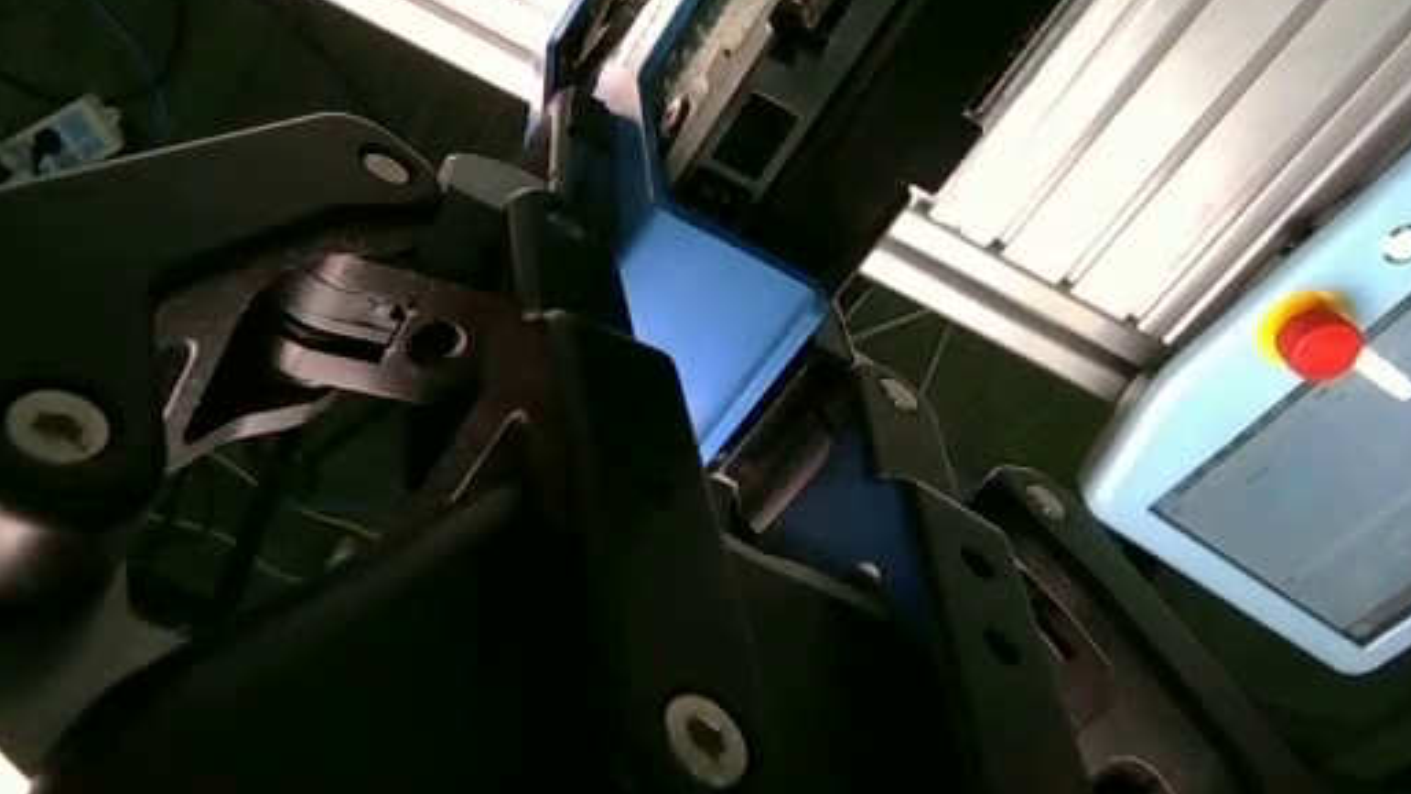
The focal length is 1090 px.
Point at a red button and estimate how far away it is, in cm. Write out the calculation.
Pixel: (1316, 344)
Edges: (1292, 315), (1349, 372)
Span in the image = √((1349 − 1292)² + (372 − 315)²) = 81 px
Real span ≈ 3.1 cm
Distance from the camera = focal length × real span / span in the image = 1090 × 3.1 / 81 = 41.7 cm
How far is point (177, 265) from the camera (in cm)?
8.5
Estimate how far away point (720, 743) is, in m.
0.07
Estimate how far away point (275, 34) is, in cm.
127.7
